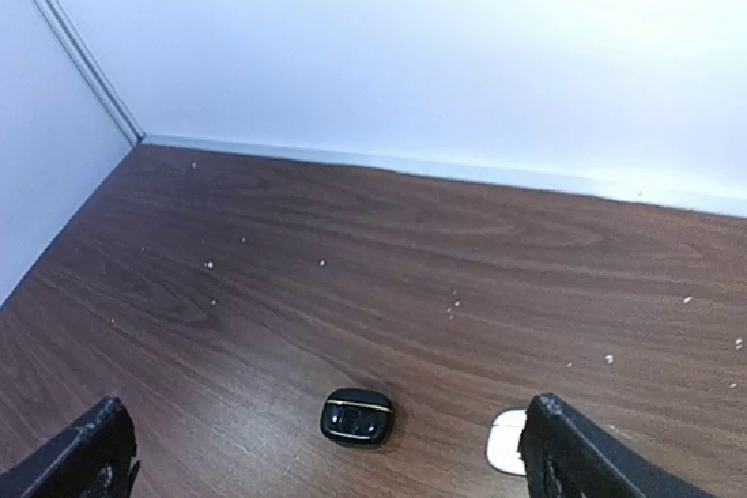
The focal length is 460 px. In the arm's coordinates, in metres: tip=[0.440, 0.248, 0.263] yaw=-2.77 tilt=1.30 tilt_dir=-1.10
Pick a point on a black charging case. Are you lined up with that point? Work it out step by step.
Black charging case: pixel (359, 417)
Where the gripper would land if lowered vertically: below the picture
Error right in the picture ~ -0.054 m
Error up in the picture ~ 0.092 m
Picture right, in the arm's axes = (cos(yaw), sin(yaw)) = (cos(-2.77), sin(-2.77)) = (-0.932, -0.363)
Picture up, in the arm's axes = (-sin(yaw), cos(yaw)) = (0.363, -0.932)
Move = error right * picture right + error up * picture up = -0.054 * (-0.932, -0.363) + 0.092 * (0.363, -0.932) = (0.084, -0.066) m
Target = tip + move = (0.440, 0.248) + (0.084, -0.066) = (0.524, 0.182) m
Length of the move = sqrt(0.084**2 + (-0.066)**2) = 0.107 m
Lined up (within 0.02 m)? 0.107 >= 0.02, so no
